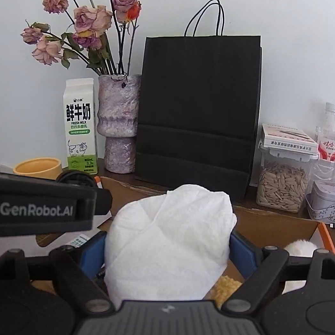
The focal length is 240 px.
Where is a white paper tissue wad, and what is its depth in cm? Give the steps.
Location: (168, 236)
Endpoints: (104, 249), (229, 239)
Span in pixels = √((229 - 104)² + (249 - 239)²) = 125 px
True span ≈ 6.4 cm
Depth = focal length × true span / span in pixels = 240 × 6.4 / 125 = 12.3 cm
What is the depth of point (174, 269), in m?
0.107
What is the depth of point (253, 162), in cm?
47.6
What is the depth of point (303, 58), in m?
0.421
